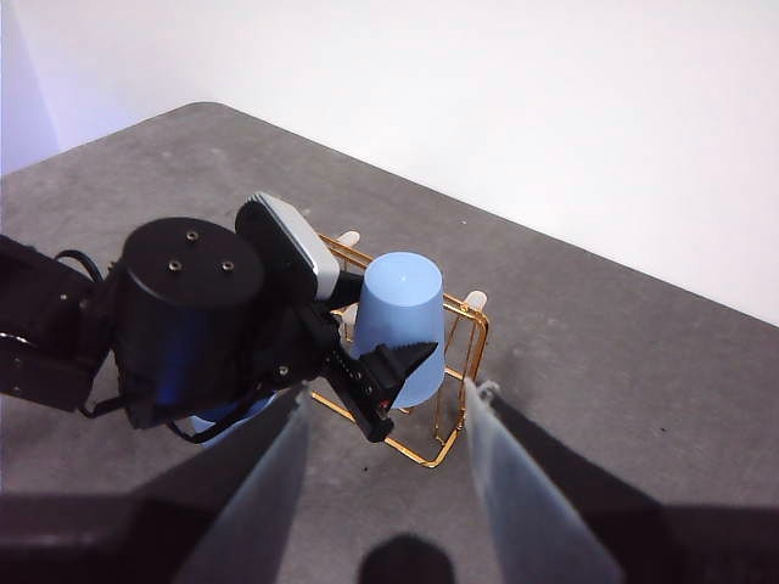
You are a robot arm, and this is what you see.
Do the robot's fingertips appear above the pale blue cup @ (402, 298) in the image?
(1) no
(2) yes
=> 1
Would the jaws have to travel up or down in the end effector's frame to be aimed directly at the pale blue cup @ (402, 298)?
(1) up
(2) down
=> 2
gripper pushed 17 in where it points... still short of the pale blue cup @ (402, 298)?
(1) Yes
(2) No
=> 2
